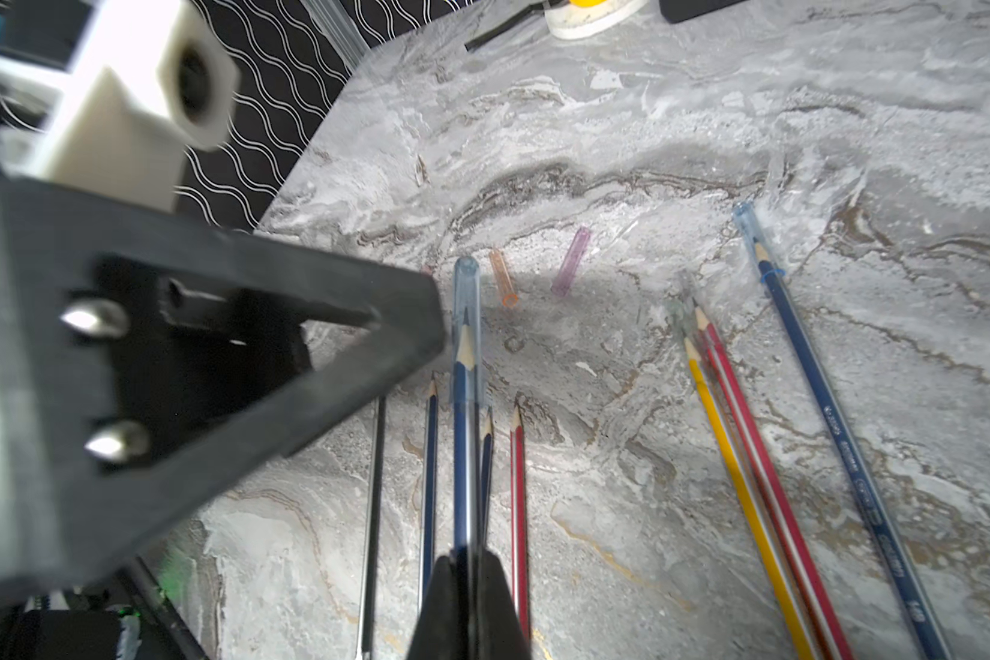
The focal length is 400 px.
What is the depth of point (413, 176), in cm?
42.1
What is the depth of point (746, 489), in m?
0.166
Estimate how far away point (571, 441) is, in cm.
21.6
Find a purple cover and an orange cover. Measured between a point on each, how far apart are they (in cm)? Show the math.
Purple cover: at (571, 261), depth ≈ 27.0 cm
Orange cover: at (503, 278), depth ≈ 29.3 cm
Difference across the image ≈ 4.4 cm
Depth difference = 29.3 - 27.0 = 2.3 cm
Total distance = sqrt(difference across the image^2 + depth difference^2) = sqrt(4.4^2 + 2.3^2) = 5.0 cm
